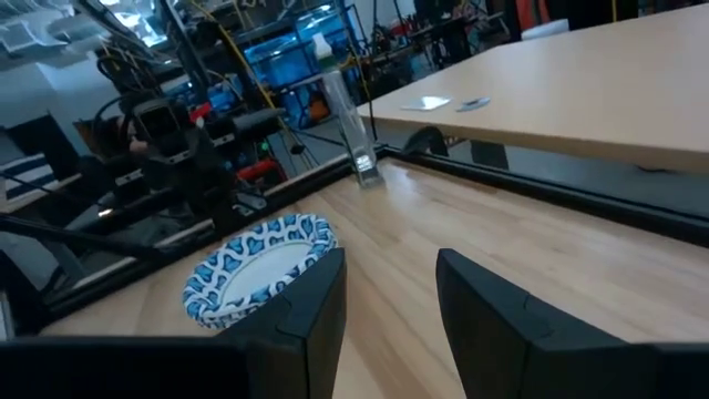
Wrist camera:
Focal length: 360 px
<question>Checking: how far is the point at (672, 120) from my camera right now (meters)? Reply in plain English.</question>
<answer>The point at (672, 120) sits 0.411m from the camera.</answer>
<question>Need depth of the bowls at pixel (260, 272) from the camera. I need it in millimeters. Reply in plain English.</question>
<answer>The distance between the lens and the bowls at pixel (260, 272) is 461mm.</answer>
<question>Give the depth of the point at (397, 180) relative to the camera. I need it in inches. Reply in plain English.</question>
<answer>The point at (397, 180) is at a depth of 25.6in.</answer>
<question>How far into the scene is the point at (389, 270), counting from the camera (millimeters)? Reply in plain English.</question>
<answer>The range from the camera to the point at (389, 270) is 410mm.</answer>
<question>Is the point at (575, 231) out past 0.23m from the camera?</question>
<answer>Yes.</answer>
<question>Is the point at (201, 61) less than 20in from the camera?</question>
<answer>No.</answer>
